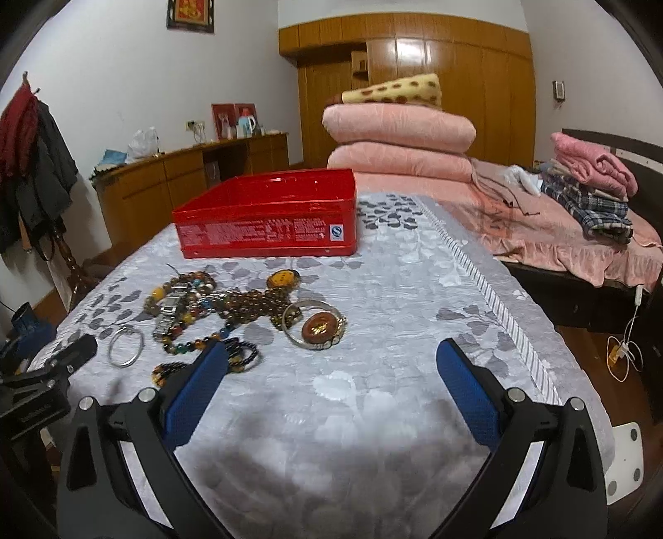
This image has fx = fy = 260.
More than 30 cm between the camera and pixel 380,333?
Answer: Nope
I'd like the distance from the camera to pixel 414,356. I need it in cm. Leave out the unit.
Answer: 16.5
the depth at pixel 344,273, in cm? Leave out the unit.
Answer: 26.5
How far into the scene is pixel 287,113, counting from the camera, in cm? Leave out the unit.
Answer: 331.8
Please tell me the depth of pixel 294,309 as seen from the camera. I need it in cm. Leave out the unit.
Answer: 21.1
Which one is closer up, pixel 181,244 or pixel 355,297?
Answer: pixel 355,297
Report the point-to-point distance between pixel 380,333 and pixel 287,113. I need it in cm. Leave out the unit.
Answer: 404.8
